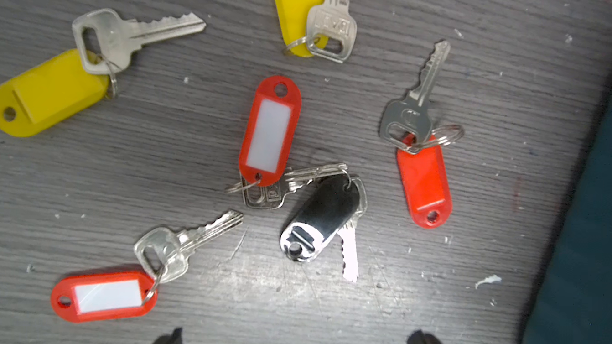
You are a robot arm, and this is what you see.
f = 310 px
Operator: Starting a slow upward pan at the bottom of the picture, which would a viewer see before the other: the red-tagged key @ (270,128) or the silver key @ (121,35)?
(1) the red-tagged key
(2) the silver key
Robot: (1)
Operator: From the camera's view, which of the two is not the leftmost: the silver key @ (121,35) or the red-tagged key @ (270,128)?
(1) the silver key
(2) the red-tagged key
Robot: (2)
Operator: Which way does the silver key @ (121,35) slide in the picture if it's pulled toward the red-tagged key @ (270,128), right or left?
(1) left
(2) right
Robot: (2)
